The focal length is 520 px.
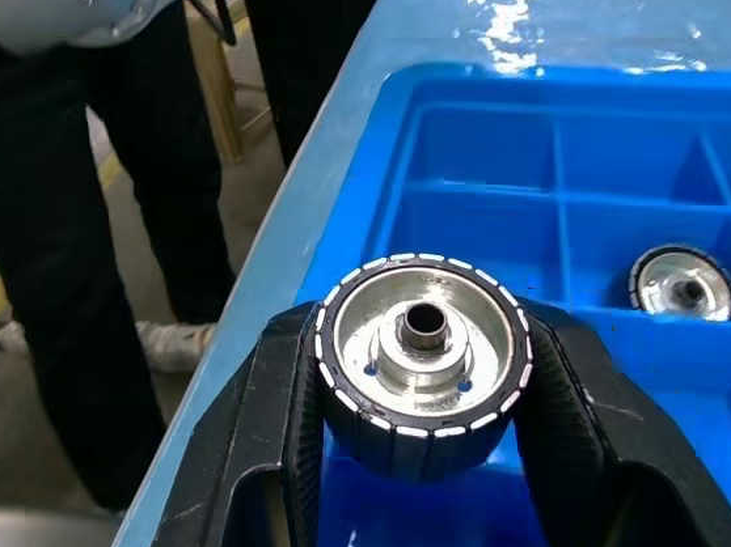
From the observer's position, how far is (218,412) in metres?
0.068

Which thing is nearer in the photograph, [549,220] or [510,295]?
[510,295]

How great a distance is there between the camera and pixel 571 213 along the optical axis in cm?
17.7

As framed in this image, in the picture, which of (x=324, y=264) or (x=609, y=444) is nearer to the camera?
(x=609, y=444)

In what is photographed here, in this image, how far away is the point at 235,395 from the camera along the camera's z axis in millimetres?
70

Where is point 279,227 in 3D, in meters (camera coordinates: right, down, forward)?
(-0.038, -0.020, 0.228)

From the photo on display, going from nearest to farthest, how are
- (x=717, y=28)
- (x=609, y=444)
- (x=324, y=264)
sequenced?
1. (x=609, y=444)
2. (x=324, y=264)
3. (x=717, y=28)

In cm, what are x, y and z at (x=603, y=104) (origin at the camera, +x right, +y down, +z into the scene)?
(8.4, -6.0, 18.2)

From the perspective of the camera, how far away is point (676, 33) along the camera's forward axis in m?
0.346

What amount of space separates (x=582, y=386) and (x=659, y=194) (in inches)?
6.32

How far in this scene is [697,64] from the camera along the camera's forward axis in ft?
1.024

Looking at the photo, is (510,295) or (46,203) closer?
(510,295)

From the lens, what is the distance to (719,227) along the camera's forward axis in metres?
0.171

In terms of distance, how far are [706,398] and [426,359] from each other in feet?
0.428

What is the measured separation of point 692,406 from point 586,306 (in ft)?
0.173

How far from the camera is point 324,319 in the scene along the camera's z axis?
8.5cm

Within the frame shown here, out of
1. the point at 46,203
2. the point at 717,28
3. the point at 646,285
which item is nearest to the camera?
the point at 646,285

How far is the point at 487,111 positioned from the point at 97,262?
58.5 centimetres

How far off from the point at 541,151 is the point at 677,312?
0.242 feet

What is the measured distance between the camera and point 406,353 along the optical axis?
79mm

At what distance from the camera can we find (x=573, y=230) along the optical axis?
0.181 m

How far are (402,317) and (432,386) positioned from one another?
0.012 meters

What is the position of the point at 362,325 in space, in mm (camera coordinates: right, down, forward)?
(-1, 9, 88)
